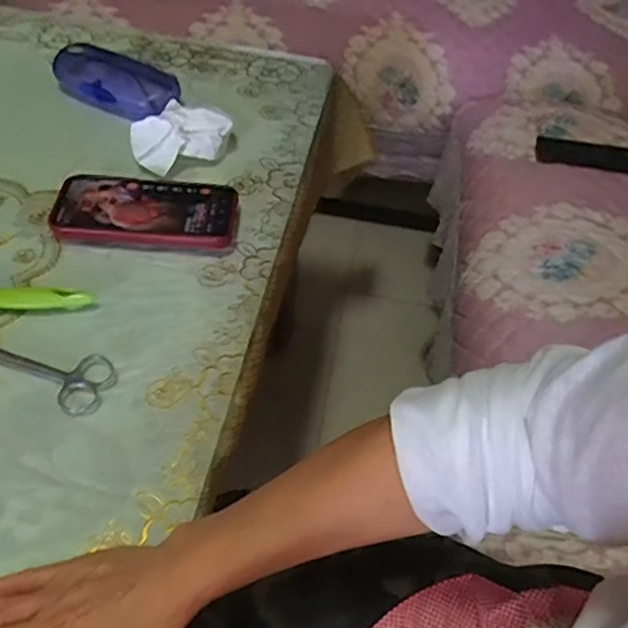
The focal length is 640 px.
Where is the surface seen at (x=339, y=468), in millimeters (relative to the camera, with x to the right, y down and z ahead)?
(14, 84, 339)

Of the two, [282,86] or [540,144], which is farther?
[540,144]

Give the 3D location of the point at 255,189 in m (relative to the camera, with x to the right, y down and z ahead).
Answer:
(-0.060, -0.127, 0.661)

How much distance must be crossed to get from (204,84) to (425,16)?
21.19 inches

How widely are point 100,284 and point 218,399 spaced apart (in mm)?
170

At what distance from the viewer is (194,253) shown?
58.8cm

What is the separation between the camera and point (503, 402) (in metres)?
0.303

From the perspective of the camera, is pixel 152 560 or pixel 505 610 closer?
pixel 152 560

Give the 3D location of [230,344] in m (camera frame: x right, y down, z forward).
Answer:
(-0.070, 0.026, 0.531)

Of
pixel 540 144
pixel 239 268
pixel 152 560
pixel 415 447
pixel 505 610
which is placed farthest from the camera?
pixel 540 144

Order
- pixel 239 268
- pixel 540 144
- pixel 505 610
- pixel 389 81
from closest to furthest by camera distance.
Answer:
pixel 505 610 < pixel 239 268 < pixel 540 144 < pixel 389 81

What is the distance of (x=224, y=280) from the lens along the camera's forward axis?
0.578 meters

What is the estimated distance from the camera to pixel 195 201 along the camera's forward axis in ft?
1.993

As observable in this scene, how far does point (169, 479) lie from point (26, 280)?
240 millimetres

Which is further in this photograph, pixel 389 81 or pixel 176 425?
pixel 389 81

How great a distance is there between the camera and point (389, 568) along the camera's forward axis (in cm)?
44.4

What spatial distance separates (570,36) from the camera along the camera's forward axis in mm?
1124

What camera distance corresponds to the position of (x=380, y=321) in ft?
4.060

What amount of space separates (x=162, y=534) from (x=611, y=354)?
30.4cm

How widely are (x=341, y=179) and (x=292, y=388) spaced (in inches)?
16.89

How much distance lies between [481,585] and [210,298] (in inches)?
12.50

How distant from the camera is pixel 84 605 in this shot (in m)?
0.357

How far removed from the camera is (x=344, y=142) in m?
0.877
